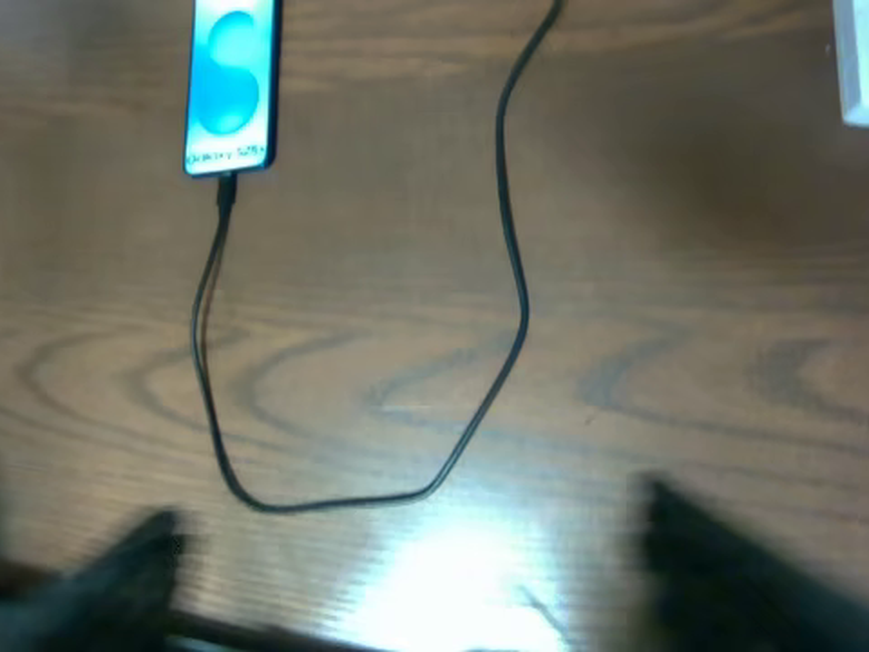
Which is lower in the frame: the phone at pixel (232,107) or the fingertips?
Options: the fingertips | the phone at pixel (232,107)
the fingertips
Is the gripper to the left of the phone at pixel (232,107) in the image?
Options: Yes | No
No
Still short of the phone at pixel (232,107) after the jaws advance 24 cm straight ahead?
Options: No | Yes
Yes
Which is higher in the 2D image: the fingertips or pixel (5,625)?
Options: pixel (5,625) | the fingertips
the fingertips
